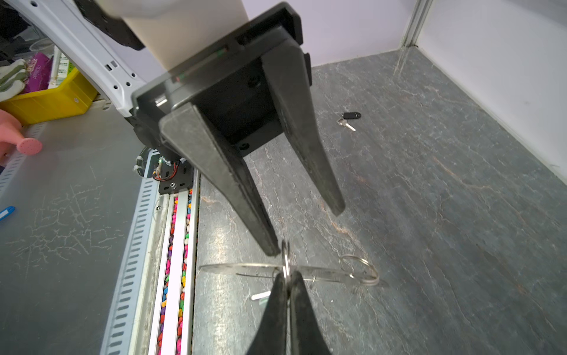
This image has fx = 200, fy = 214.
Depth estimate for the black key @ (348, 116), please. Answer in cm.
It's about 51.4 cm away.
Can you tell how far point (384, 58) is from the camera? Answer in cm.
About 64.4 cm from the camera.
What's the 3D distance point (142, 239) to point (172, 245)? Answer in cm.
About 6.3 cm apart.
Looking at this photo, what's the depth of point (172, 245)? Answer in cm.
Somewhere near 37.7 cm.
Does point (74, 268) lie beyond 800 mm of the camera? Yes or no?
no
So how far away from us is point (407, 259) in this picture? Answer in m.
It's 0.330 m away.
